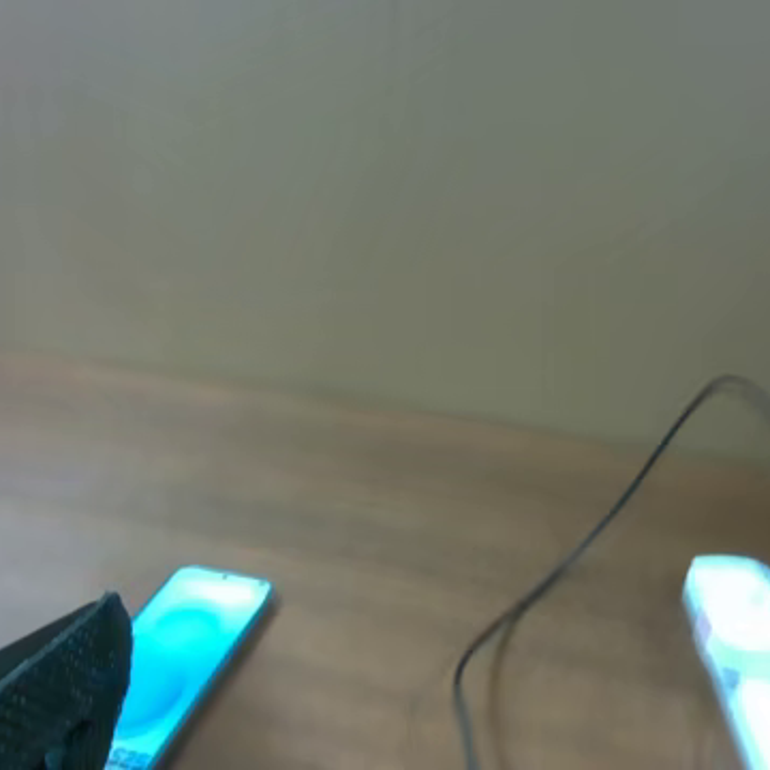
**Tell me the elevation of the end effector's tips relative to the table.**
~24.4 cm

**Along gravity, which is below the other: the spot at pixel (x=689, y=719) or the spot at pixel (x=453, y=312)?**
the spot at pixel (x=689, y=719)

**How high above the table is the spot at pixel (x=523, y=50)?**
~33.4 cm

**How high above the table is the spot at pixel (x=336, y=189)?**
~21.0 cm

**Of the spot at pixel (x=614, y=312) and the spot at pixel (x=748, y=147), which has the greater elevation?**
the spot at pixel (x=748, y=147)

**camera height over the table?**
~31.4 cm

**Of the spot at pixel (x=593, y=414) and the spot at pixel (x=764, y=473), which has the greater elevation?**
the spot at pixel (x=593, y=414)

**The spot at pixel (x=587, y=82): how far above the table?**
~31.4 cm

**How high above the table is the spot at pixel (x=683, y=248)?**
~19.0 cm

